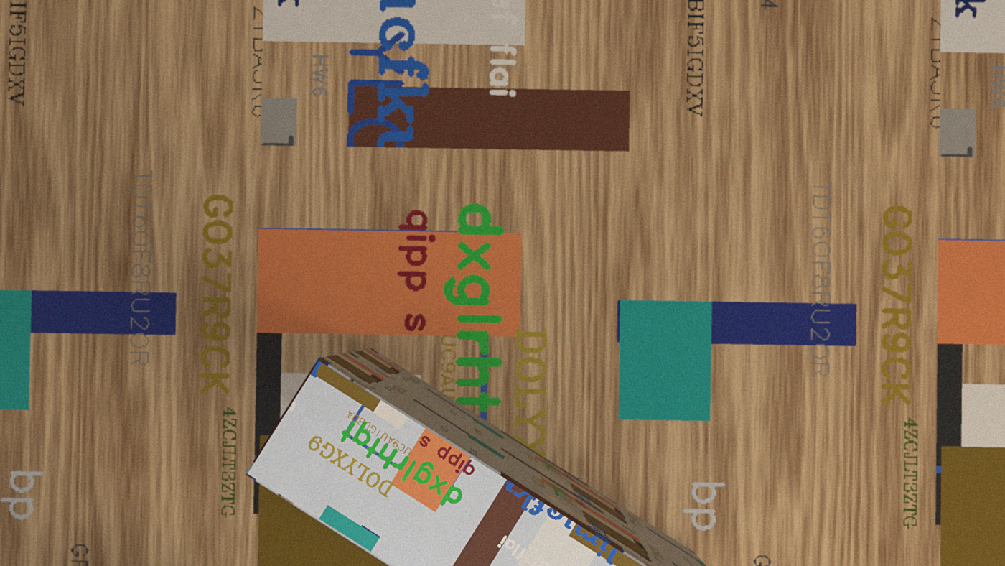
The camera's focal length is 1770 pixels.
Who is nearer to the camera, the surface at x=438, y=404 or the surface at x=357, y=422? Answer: The surface at x=357, y=422.
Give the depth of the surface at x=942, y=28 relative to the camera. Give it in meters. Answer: 0.928 m.
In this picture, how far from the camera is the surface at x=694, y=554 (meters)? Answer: 0.903 m.
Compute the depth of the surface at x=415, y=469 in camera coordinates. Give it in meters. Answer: 0.650 m.
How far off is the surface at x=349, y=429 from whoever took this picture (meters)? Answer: 0.651 m.
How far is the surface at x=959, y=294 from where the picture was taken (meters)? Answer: 0.924 m.
